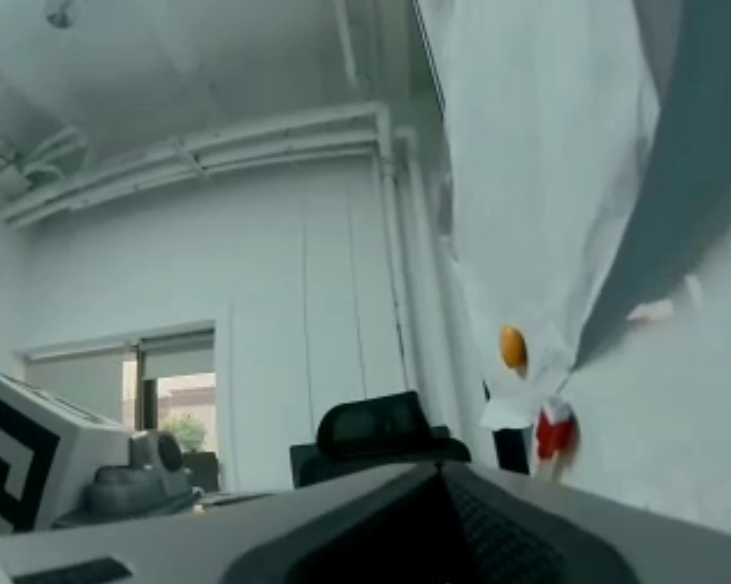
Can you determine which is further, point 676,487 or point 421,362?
point 421,362

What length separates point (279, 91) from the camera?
2.493m

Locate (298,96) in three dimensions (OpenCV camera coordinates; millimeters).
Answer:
(-564, -1501, 2532)

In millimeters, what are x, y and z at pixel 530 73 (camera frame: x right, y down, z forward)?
(53, -76, 98)

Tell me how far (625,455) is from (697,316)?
63mm

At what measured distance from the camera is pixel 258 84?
2430 mm

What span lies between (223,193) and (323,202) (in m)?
0.749

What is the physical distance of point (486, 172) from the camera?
19.1 cm

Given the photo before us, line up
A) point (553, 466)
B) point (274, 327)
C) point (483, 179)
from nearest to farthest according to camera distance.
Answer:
point (553, 466)
point (483, 179)
point (274, 327)

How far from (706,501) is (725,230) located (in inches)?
2.66

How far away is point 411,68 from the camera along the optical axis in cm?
227.9

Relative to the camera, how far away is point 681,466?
0.063 metres

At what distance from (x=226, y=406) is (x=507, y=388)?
80.49 inches

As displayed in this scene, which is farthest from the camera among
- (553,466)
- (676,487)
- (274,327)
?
(274,327)

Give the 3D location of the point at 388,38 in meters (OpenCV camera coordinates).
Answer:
(0.087, -1.645, 1.978)

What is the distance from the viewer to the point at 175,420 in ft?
7.006

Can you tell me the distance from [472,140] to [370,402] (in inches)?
37.41

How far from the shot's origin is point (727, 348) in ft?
0.159

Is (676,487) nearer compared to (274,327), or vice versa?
(676,487)

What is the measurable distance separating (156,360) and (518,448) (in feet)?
8.450

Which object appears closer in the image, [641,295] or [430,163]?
[641,295]

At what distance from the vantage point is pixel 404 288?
1946 millimetres

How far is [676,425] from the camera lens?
66 mm
